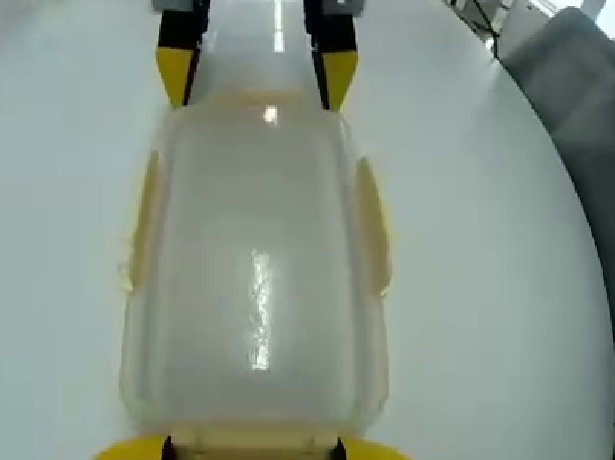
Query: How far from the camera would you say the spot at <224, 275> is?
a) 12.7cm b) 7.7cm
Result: a) 12.7cm
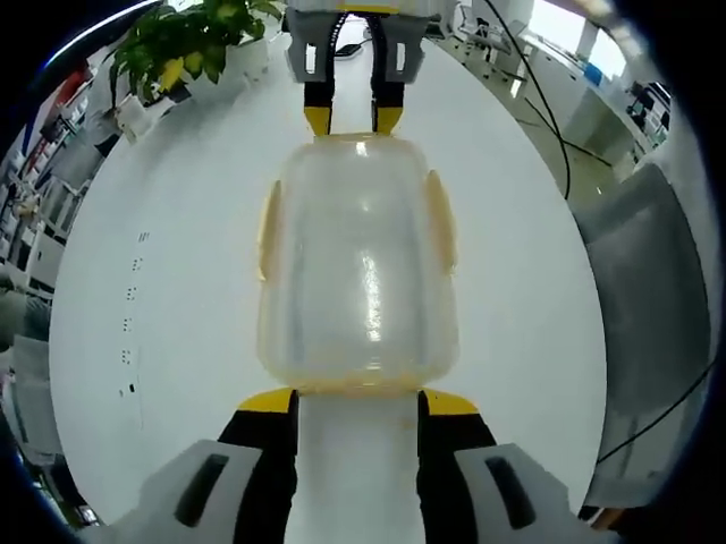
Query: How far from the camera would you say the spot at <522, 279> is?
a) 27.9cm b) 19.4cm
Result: b) 19.4cm
